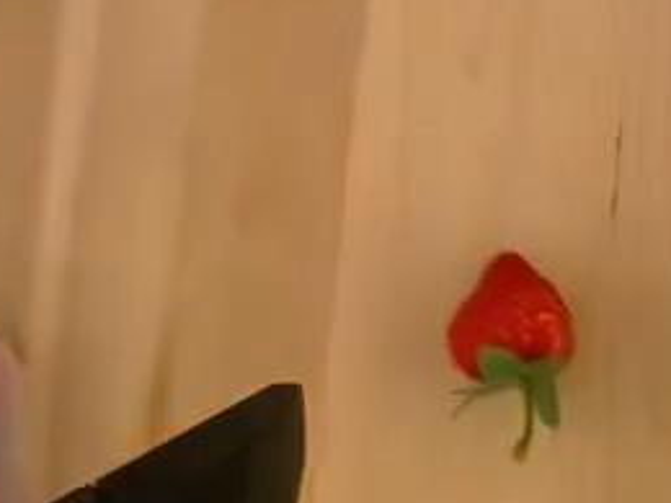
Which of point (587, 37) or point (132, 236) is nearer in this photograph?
point (587, 37)

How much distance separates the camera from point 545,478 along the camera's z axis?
21.5 cm

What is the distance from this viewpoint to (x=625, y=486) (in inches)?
8.21

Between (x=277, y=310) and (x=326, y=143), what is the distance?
50mm

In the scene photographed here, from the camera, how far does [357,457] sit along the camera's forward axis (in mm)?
232

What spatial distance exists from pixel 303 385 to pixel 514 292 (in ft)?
0.22

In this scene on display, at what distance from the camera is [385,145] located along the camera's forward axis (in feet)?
0.78

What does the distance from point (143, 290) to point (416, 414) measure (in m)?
0.09

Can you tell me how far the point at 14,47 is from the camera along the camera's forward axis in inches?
10.66

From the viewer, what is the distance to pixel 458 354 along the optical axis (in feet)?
0.72

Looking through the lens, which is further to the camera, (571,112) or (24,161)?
(24,161)

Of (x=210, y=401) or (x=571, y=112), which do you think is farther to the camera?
(x=210, y=401)

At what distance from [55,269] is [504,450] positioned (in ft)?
0.48

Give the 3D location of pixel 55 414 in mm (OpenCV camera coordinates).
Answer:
(-84, 50, 268)

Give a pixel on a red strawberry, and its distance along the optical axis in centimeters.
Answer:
[509,323], 21.0 centimeters

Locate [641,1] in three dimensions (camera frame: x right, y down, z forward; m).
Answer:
(0.081, -0.067, 0.214)

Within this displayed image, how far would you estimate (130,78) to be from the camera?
261 millimetres

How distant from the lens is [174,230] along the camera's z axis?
25.7 centimetres
